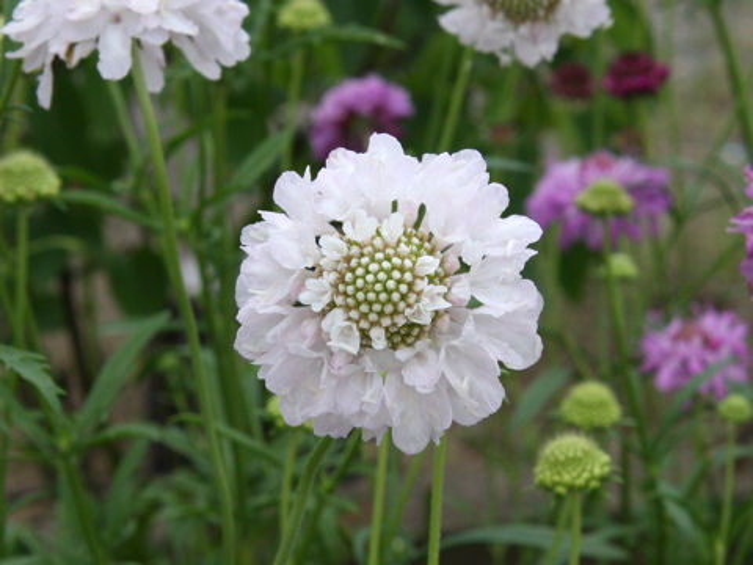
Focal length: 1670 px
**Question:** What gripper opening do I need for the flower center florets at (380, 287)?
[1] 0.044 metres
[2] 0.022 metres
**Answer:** [2]

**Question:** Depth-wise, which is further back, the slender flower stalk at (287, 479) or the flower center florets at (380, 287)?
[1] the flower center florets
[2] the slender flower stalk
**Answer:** [2]

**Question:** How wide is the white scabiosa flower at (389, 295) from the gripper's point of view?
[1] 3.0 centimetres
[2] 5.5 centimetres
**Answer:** [2]

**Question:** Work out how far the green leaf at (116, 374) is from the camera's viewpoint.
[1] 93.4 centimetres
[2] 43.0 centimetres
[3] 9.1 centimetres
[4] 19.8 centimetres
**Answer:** [2]

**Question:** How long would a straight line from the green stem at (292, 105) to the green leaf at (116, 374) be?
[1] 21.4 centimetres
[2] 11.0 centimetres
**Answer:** [2]

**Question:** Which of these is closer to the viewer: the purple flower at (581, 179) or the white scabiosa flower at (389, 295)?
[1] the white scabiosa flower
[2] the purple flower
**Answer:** [1]

